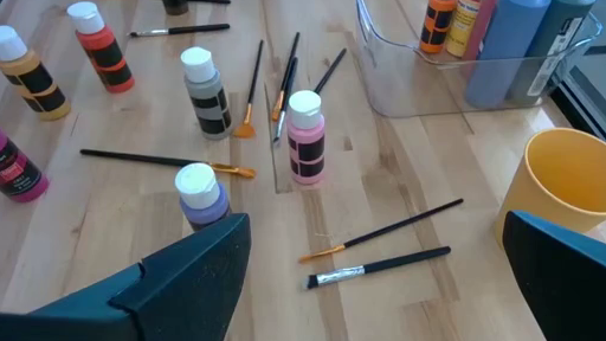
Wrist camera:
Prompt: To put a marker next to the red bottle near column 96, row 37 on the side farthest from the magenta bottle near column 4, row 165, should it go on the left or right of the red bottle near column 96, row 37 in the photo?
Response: Right

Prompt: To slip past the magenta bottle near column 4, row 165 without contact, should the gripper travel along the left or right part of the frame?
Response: Right

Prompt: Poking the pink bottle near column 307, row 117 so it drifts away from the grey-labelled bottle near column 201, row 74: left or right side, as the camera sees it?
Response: Left

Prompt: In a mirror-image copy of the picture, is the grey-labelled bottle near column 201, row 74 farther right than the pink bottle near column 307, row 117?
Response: Yes

